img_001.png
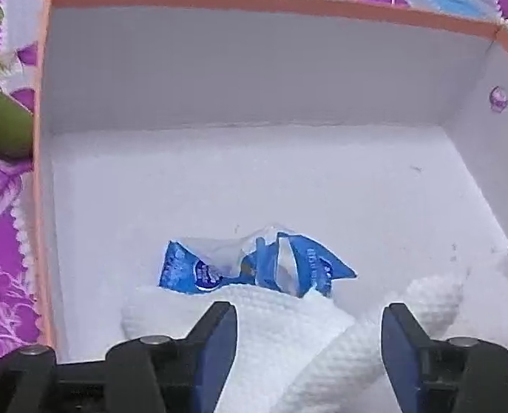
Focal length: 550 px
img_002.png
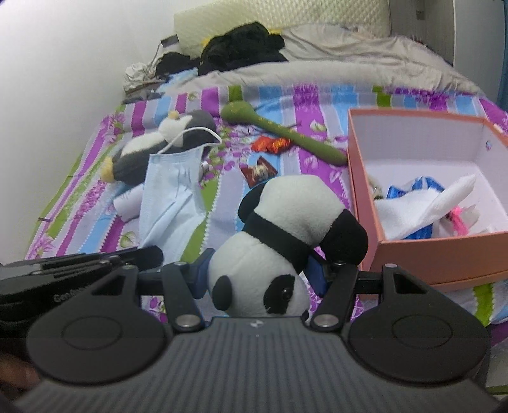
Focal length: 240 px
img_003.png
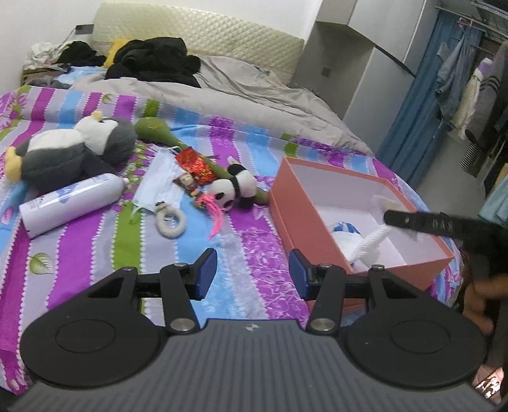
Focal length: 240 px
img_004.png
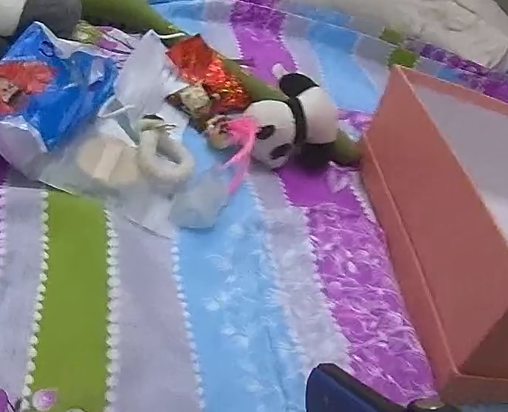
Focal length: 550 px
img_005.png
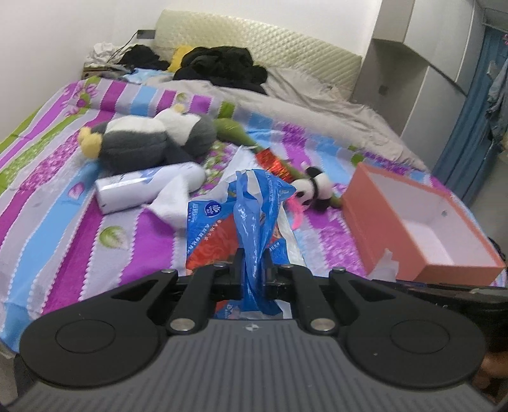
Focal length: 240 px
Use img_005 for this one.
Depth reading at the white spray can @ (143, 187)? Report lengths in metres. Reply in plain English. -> The camera is 0.369 meters from the white spray can @ (143, 187).
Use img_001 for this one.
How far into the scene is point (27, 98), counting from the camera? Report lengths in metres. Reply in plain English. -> Somewhere near 0.366 meters.
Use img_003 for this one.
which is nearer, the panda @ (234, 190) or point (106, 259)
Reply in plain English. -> It looks like point (106, 259) is nearer.
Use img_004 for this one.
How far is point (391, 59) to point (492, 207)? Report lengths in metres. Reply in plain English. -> 0.315 meters or so.
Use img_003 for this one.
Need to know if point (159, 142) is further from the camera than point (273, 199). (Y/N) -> Y.
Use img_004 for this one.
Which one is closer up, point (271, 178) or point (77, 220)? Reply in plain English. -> Closer: point (77, 220)
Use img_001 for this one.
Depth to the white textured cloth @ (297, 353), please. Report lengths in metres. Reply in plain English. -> Approximately 0.233 meters.
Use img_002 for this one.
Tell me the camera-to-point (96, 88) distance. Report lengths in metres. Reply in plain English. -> The depth is 1.258 meters.
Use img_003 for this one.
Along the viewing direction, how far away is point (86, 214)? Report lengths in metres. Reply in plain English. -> Maybe 0.356 meters.
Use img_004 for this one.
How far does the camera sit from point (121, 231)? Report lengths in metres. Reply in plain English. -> The depth is 0.407 meters.
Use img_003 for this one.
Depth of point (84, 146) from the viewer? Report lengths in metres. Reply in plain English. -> I'd estimate 0.382 meters.
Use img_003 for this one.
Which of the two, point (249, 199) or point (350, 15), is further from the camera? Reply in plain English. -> Point (350, 15) sits farther back.
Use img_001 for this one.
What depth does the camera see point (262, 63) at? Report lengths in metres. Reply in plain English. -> Depth: 0.364 meters.
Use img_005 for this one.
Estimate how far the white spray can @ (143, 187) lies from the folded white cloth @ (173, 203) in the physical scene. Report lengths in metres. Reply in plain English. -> The distance is about 0.067 meters.
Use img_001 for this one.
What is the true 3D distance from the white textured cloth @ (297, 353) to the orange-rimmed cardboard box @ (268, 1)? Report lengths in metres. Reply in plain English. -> ~0.209 meters
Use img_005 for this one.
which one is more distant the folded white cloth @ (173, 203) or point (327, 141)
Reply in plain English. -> Point (327, 141) lies farther out.
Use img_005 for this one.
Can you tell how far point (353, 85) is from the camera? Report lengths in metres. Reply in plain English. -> About 1.906 meters.
